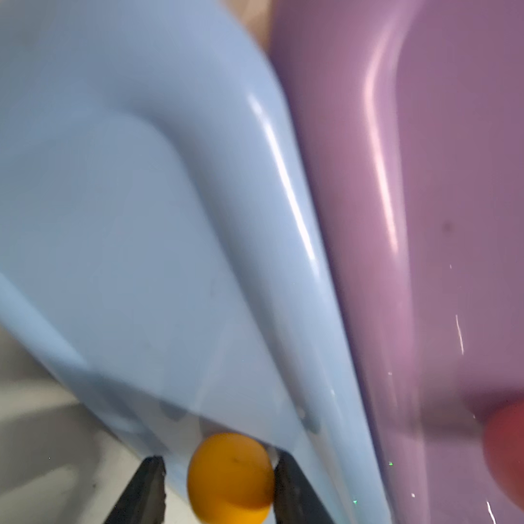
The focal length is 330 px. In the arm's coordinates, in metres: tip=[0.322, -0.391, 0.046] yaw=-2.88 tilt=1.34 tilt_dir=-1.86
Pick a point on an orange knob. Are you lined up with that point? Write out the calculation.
Orange knob: at (231, 483)
Where the gripper would land if lowered vertically: (220, 469)
Offset right in the picture ≈ -0.008 m, ignoring height (the point only appears right of the landing spot because of the viewpoint)
Offset up in the picture ≈ -0.004 m
Picture right, in the arm's axes = (cos(yaw), sin(yaw)) = (cos(-2.88), sin(-2.88)) = (-0.966, -0.259)
Picture up, in the arm's axes = (-sin(yaw), cos(yaw)) = (0.259, -0.966)
Move = offset right * picture right + offset up * picture up = -0.008 * (-0.966, -0.259) + (-0.004) * (0.259, -0.966) = (0.007, 0.006) m
Goal = tip + move = (0.322, -0.391) + (0.007, 0.006) = (0.329, -0.385) m
Distance to move = sqrt(0.007^2 + 0.006^2) = 0.009 m
Lined up (within 0.02 m)? 0.009 < 0.02, so yes
